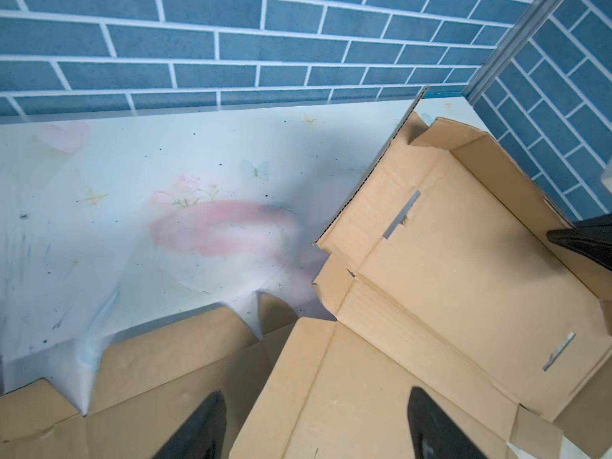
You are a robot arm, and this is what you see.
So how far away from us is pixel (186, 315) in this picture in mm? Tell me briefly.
That's 275 millimetres.
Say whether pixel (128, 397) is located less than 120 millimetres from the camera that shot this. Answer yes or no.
No
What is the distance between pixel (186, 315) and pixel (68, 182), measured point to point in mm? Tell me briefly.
They're about 205 millimetres apart.
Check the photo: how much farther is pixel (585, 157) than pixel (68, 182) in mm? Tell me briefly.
Estimated 219 millimetres.
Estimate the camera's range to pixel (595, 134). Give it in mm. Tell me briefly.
About 515 millimetres from the camera.
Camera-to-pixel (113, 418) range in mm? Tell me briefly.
I'd estimate 220 millimetres.
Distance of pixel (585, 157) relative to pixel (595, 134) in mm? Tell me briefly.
Just about 41 millimetres.
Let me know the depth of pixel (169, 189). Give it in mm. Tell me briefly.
Around 340 millimetres.
